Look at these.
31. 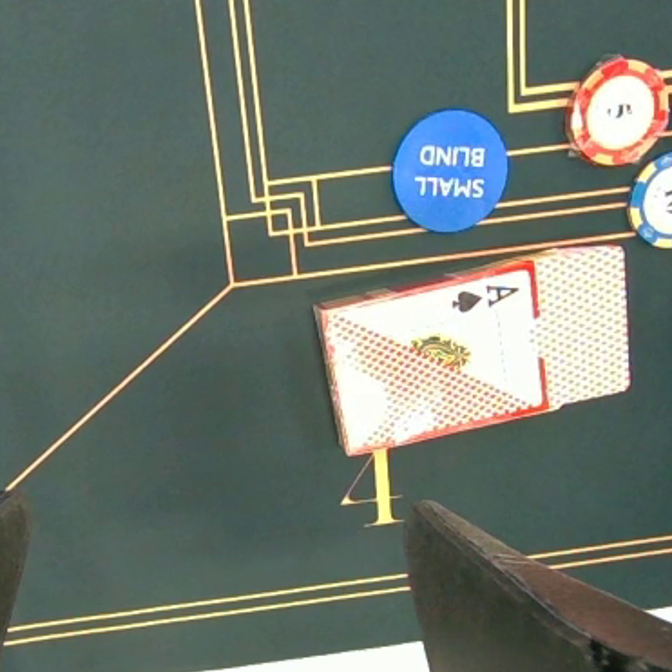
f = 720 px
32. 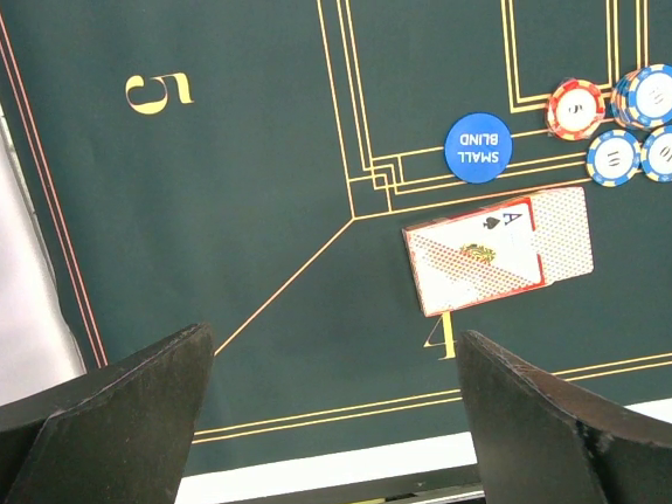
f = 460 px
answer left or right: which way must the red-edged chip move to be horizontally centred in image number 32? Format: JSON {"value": "left"}
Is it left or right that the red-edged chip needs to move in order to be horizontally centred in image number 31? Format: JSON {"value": "left"}
